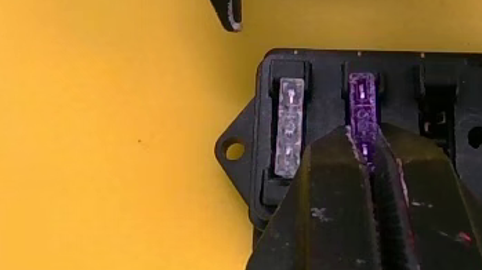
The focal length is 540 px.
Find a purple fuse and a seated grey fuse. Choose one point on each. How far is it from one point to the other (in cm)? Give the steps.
Purple fuse: pixel (361, 102), depth ≈ 10.6 cm
Seated grey fuse: pixel (289, 121), depth ≈ 10.5 cm
Offset across the image ≈ 1.4 cm
Depth offset = 10.6 − 10.5 = 0.1 cm
Total distance = √(offset across the image² + depth offset²) = √(1.4² + 0.1²) = 1.4 cm
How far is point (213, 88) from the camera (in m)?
0.136
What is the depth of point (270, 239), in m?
0.068
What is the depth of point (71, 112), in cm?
13.4
